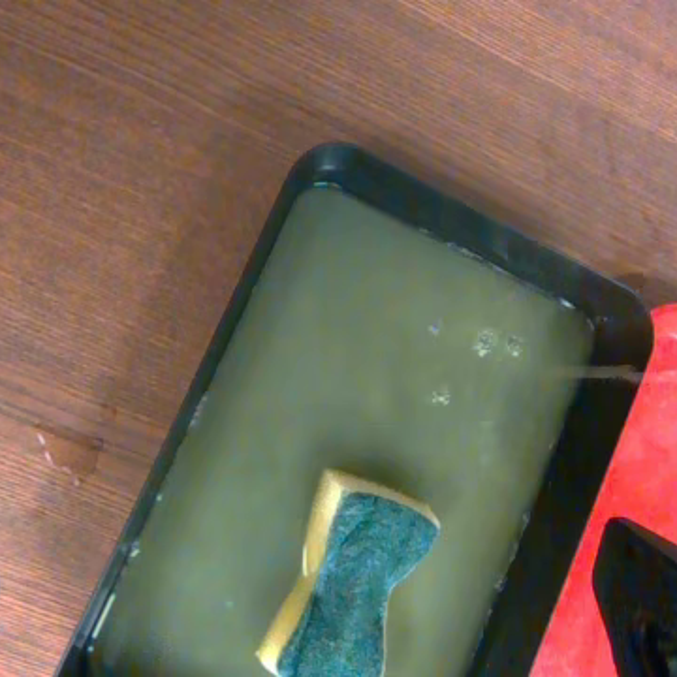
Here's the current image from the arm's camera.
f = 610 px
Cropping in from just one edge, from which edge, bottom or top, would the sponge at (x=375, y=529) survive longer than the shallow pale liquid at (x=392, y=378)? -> Top.
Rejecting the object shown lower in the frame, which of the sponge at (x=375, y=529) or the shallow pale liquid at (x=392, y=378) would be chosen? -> The shallow pale liquid.
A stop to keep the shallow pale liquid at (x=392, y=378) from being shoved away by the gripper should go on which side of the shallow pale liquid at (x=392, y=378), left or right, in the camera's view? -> Right.
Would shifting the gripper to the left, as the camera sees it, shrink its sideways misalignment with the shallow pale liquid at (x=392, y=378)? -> No.
